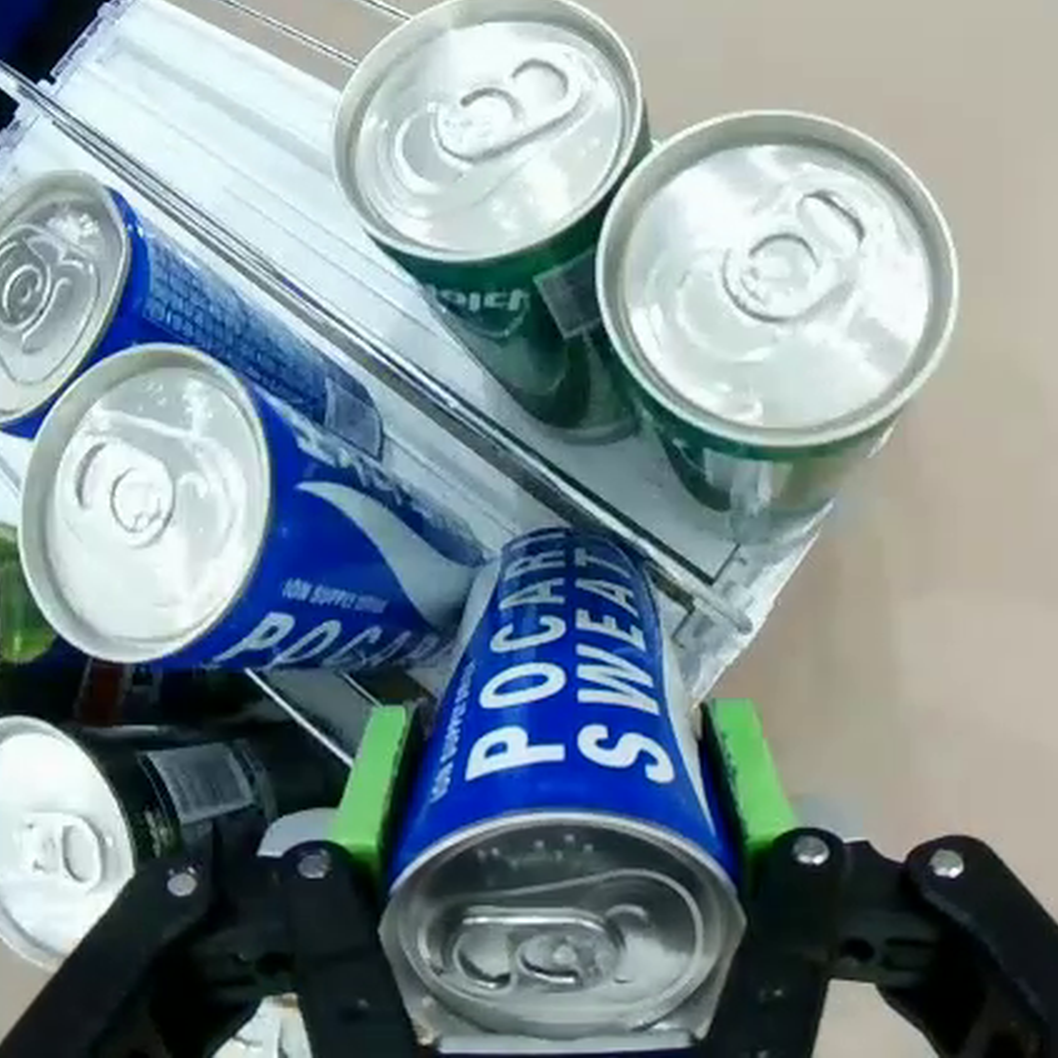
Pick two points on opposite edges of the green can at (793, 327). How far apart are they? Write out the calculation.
Actual span ≈ 5.1 cm
Edges: (627, 184), (894, 414)
Span in pixels = √((894 − 627)² + (414 − 184)²) = 352 px
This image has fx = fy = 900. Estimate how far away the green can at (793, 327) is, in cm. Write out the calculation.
Distance from the camera = focal length × actual span ÷ span in pixels = 900 × 5.1 ÷ 352 = 13.0 cm
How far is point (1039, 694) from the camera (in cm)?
23.4
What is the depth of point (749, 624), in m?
0.247
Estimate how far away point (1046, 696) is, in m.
0.233
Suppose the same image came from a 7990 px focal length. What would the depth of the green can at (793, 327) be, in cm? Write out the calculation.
Distance from the camera = focal length × actual span ÷ span in pixels = 7990 × 5.1 ÷ 352 = 115.8 cm
